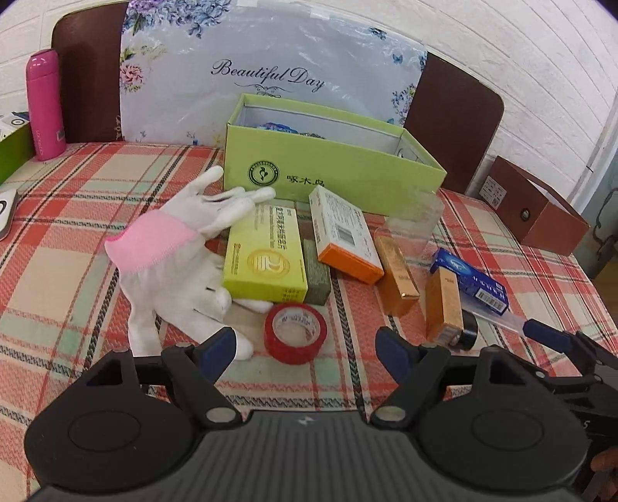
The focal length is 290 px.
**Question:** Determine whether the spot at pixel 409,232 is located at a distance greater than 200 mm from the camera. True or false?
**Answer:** True

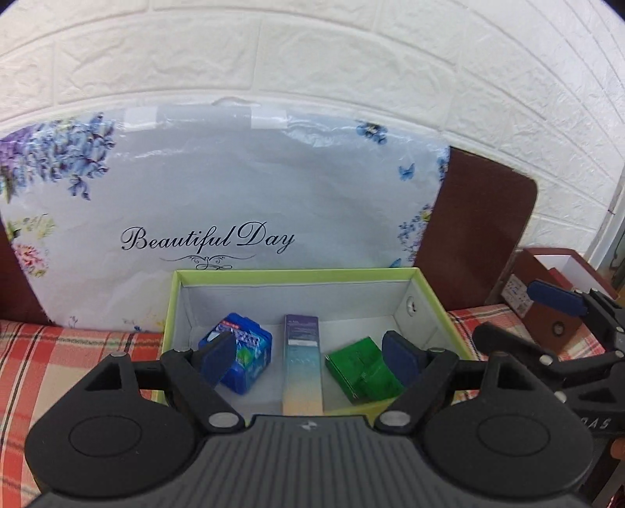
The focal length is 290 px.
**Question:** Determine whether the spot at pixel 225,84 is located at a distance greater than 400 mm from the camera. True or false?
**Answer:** False

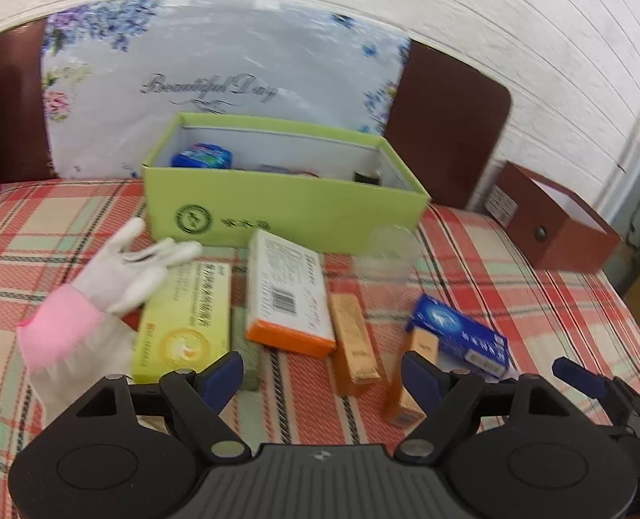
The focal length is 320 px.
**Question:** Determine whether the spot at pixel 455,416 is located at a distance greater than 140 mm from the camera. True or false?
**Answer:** False

